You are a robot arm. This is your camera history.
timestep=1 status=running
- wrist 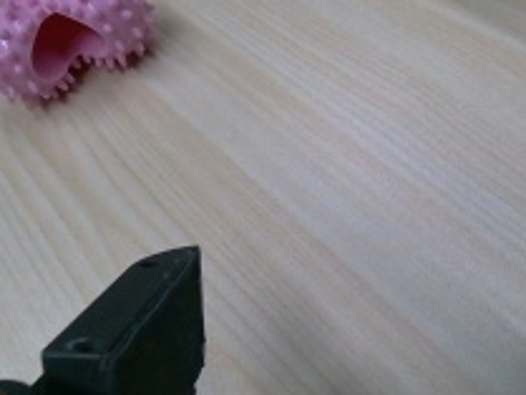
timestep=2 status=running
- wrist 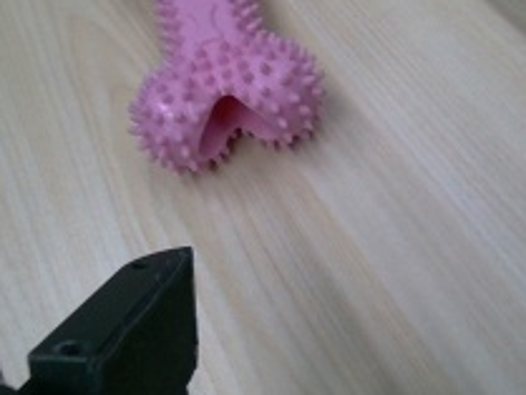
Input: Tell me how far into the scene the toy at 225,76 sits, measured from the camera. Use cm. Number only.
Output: 16.2
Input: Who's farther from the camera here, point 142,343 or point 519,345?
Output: point 519,345
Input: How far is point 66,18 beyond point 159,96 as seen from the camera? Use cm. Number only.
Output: 6.9
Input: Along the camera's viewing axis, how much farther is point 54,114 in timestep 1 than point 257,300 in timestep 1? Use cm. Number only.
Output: 5.8
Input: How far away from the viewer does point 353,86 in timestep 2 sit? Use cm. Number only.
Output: 18.4
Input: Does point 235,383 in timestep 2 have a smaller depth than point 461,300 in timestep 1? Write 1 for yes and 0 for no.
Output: 0
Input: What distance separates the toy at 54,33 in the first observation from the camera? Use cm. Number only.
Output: 18.9
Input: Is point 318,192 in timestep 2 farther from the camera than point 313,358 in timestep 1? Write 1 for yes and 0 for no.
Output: 1
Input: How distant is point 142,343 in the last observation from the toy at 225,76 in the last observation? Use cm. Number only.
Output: 10.2
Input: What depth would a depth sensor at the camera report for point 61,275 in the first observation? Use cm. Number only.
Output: 15.7
